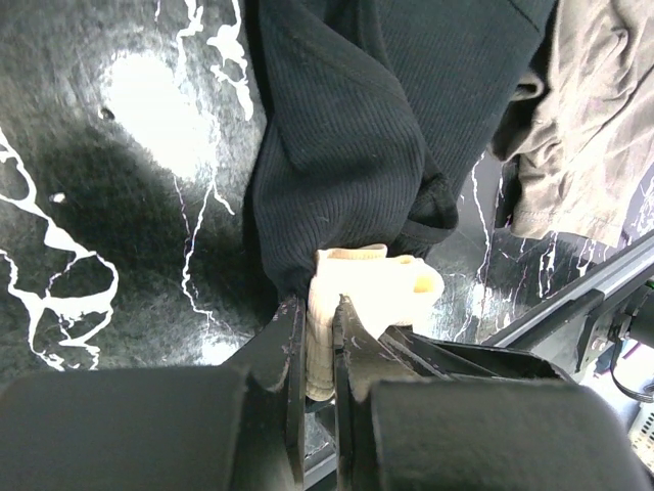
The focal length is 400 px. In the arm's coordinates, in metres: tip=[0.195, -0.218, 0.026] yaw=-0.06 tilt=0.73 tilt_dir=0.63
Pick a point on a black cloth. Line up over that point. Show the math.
Black cloth: at (391, 91)
Where the gripper would land: (297, 280)
Gap right in the image ~ 0.022 m
Gap up in the image ~ 0.072 m
Image right, in the arm's axes = (cos(yaw), sin(yaw)) = (cos(-0.06), sin(-0.06)) = (0.998, -0.060)
Image up, in the arm's axes = (-sin(yaw), cos(yaw)) = (0.060, 0.998)
Move = gap right * image right + gap up * image up = 0.022 * (0.998, -0.060) + 0.072 * (0.060, 0.998) = (0.026, 0.071) m
Goal = tip + move = (0.195, -0.218) + (0.026, 0.071) = (0.221, -0.147) m
Length of the move = sqrt(0.026**2 + 0.071**2) = 0.076 m
Lined up before moving (within 0.02 m)? 0.076 >= 0.02, so no
